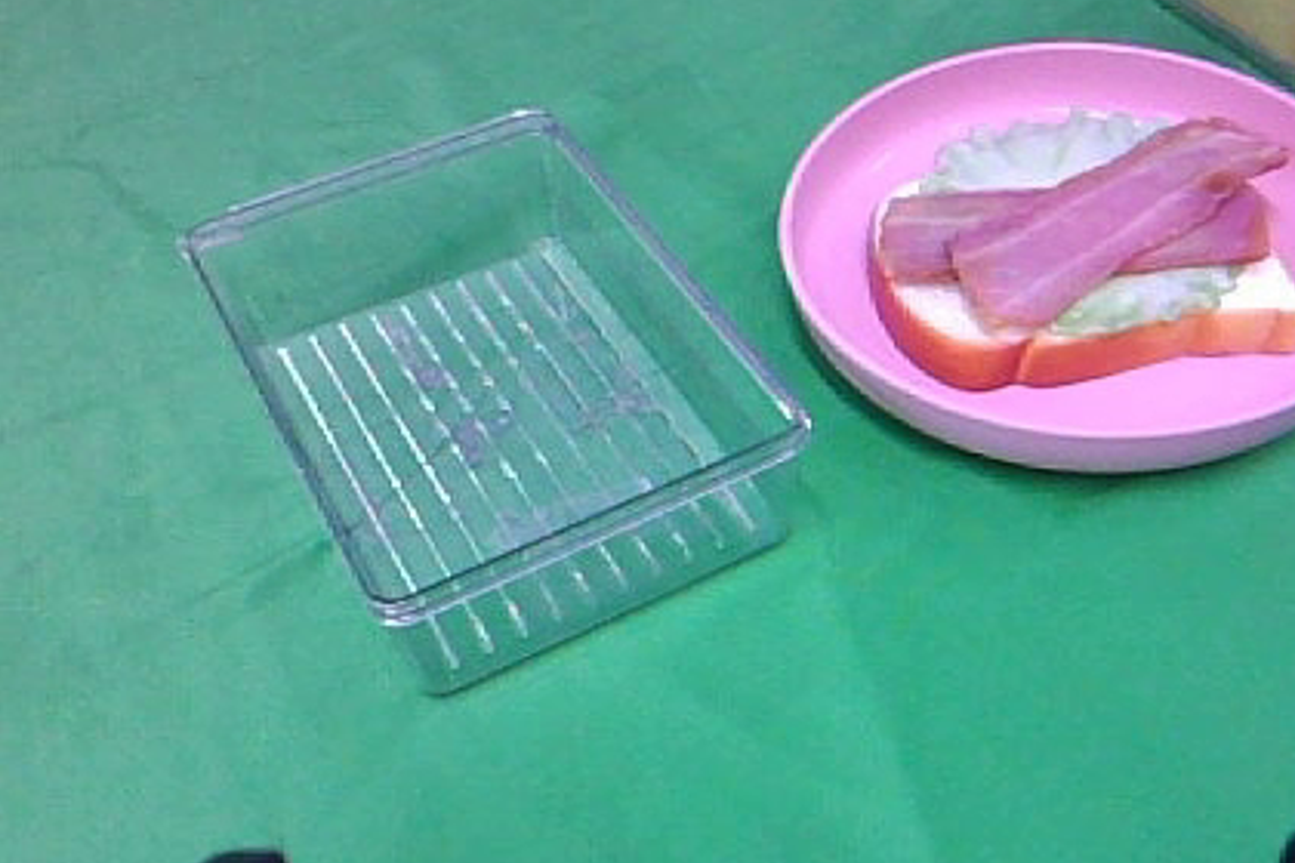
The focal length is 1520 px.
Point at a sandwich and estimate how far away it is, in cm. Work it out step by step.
Location: (1077, 248)
Endpoints: (869, 277), (1269, 220)
Apparent span = sqrt((1269 - 869)^2 + (277 - 220)^2) = 404 px
Real span ≈ 13.5 cm
Depth = focal length * real span / apparent span = 1520 * 13.5 / 404 = 50.8 cm
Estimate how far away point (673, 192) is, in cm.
58.5
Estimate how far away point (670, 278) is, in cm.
48.4
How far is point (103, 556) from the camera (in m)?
0.473
